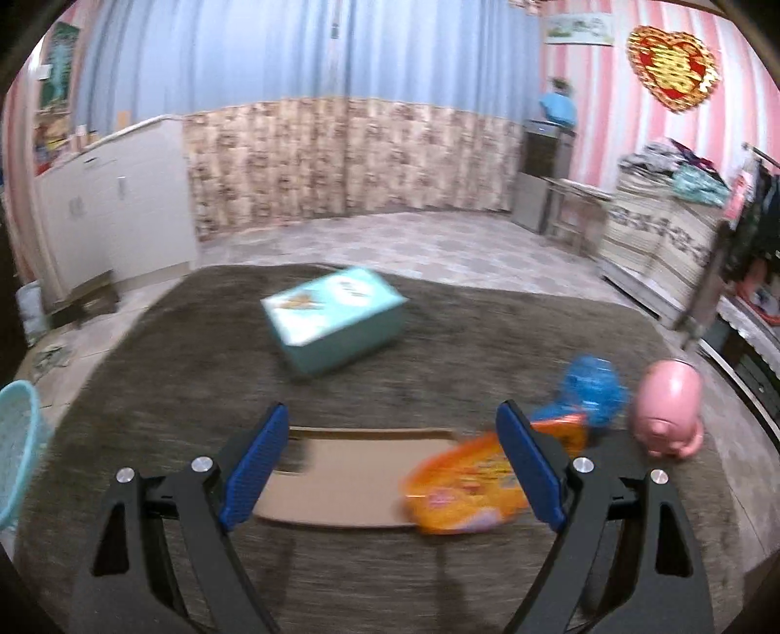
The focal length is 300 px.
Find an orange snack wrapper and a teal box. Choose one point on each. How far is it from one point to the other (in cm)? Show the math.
Orange snack wrapper: at (463, 493), depth: about 16.3 cm
Teal box: at (337, 319), depth: about 25.3 cm
Difference across the image: about 14.3 cm
Depth difference = 25.3 - 16.3 = 9.0 cm
Total distance = sqrt(difference across the image^2 + depth difference^2) = sqrt(14.3^2 + 9.0^2) = 16.9 cm
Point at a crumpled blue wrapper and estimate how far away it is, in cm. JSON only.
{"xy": [593, 390], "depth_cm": 18.9}
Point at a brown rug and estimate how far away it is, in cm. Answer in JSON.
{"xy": [195, 379], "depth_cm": 23.6}
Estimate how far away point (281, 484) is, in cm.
17.5
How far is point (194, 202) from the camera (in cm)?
169.6
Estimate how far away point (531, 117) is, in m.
2.135
